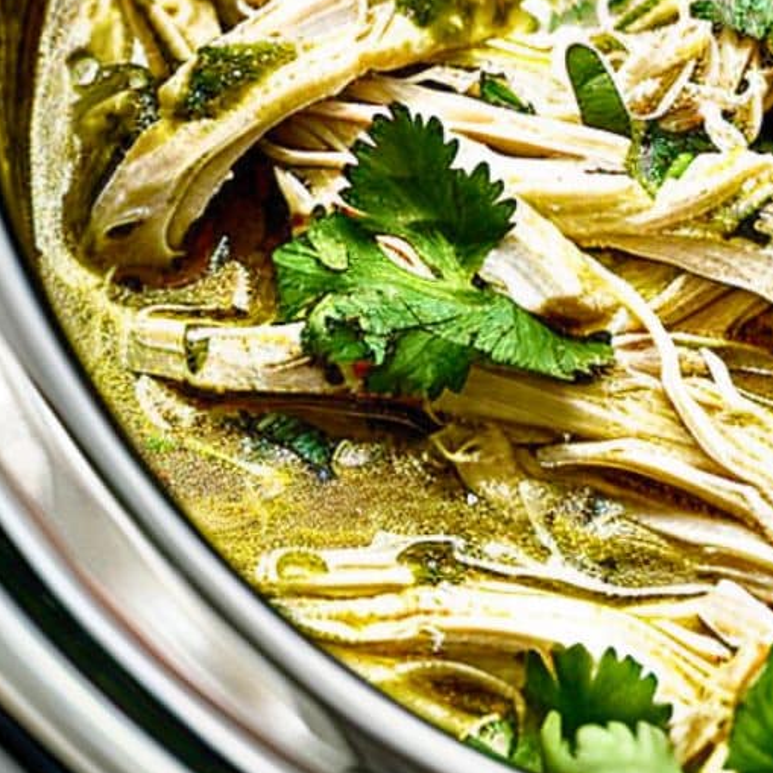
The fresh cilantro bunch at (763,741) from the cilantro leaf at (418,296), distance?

~0.087 metres

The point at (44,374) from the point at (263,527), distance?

~0.085 metres

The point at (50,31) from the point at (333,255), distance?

~0.058 metres

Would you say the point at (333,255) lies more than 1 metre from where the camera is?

no

